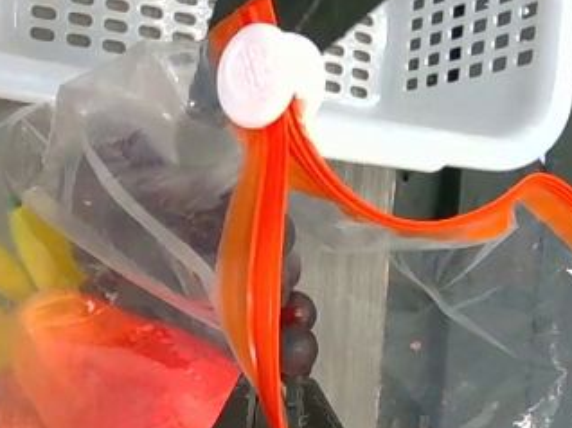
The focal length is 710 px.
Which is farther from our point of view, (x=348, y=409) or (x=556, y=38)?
(x=348, y=409)

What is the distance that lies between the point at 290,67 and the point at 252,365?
0.158 ft

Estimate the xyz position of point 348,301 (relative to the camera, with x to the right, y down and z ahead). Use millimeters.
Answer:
(34, 48, 381)

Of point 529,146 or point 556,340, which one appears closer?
point 529,146

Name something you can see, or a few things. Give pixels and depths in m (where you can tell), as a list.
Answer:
- red-orange fruit (119, 387): 0.216 m
- orange-red zipper strip (261, 303): 0.115 m
- dark grapes (153, 171)

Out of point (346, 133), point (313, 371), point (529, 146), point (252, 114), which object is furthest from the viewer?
point (313, 371)

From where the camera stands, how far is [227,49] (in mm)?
114

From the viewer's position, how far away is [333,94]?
0.376 meters

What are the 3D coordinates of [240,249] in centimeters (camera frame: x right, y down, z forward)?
(-0.7, 0.6, 11.5)

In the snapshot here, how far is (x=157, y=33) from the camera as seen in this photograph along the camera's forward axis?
0.349 meters

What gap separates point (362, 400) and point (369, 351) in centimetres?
2.7

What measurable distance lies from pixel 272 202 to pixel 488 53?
0.827 feet

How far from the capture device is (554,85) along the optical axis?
0.997ft

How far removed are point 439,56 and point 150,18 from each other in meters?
0.143

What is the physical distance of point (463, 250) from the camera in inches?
15.96

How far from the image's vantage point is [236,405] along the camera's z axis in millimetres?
122

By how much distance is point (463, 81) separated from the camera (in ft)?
1.130

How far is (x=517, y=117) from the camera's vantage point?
307mm
